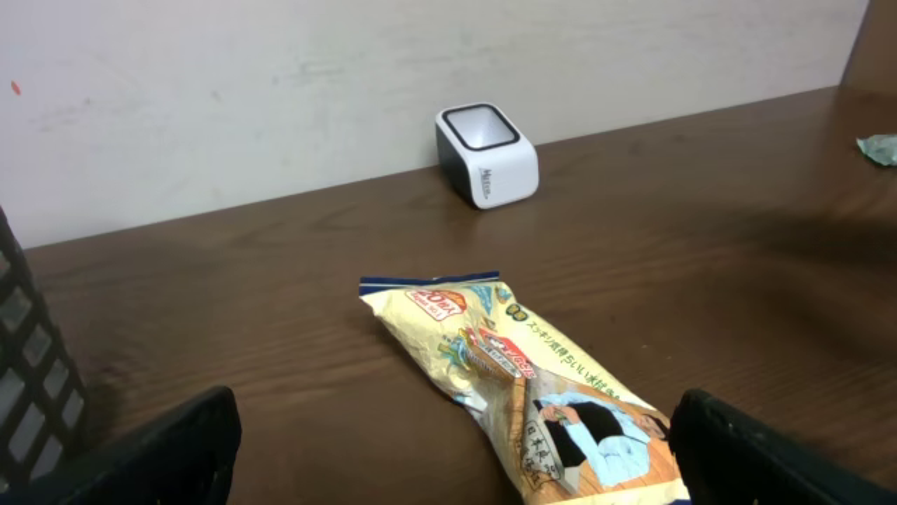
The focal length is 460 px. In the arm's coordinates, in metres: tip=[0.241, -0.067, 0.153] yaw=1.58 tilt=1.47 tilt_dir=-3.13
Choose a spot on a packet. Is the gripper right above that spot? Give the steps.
Packet: pixel (578, 434)
Spot straight below the gripper: below the picture
Error right in the picture ≈ 0.052 m
Error up in the picture ≈ 0.067 m
Picture right, in the arm's axes = (cos(yaw), sin(yaw)) = (cos(1.58), sin(1.58)) = (-0.009, 1.000)
Picture up, in the arm's axes = (-sin(yaw), cos(yaw)) = (-1.000, -0.009)
Move = error right × picture right + error up × picture up = 0.052 × (-0.009, 1.000) + 0.067 × (-1.000, -0.009) = (-0.067, 0.051) m
New position = tip + move = (0.241, -0.067) + (-0.067, 0.051) = (0.174, -0.016) m
Distance to move = √((-0.067)² + 0.051²) = 0.084 m
Lined up (within 0.02 m)? 0.084 ≥ 0.02, so no
